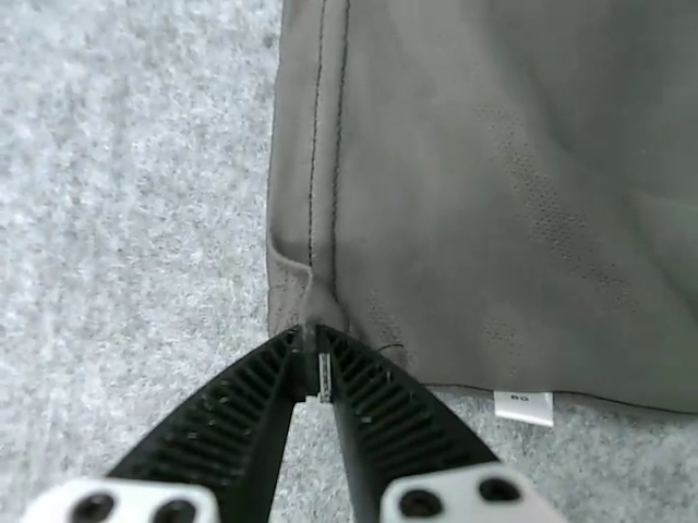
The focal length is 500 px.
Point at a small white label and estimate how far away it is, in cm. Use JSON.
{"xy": [525, 405], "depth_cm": 14.5}
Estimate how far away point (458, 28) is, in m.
0.132
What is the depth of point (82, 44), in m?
0.140
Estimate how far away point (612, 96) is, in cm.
13.4
